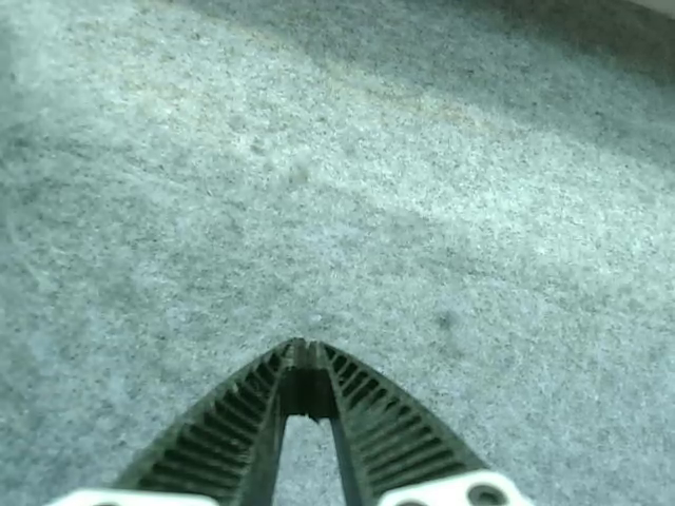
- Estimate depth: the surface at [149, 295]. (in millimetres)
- 168 millimetres
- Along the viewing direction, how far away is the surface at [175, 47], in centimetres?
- 21.7 centimetres
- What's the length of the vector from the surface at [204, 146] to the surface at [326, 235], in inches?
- 2.5 inches
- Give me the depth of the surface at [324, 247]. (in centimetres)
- 19.6 centimetres
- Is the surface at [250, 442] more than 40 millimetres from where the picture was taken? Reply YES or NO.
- YES
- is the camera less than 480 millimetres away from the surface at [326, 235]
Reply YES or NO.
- YES
